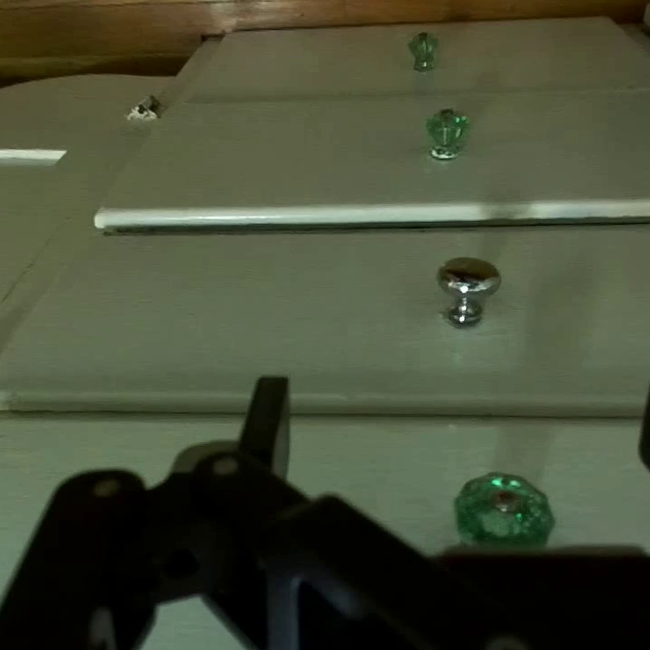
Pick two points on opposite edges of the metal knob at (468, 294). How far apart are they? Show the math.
Physical span: about 3.4 cm
Edge pixels: (468, 257), (468, 326)
Span in pixels = 326 - 257 = 69 px
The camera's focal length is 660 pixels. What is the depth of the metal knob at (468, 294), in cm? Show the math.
Depth = focal length * physical span / span in pixels = 660 * 3.4 / 69 = 32.5 cm
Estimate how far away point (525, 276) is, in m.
0.365
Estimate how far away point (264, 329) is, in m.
0.335
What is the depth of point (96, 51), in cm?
85.7
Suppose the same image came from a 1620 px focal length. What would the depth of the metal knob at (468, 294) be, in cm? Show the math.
Depth = focal length * physical span / span in pixels = 1620 * 3.4 / 69 = 79.8 cm
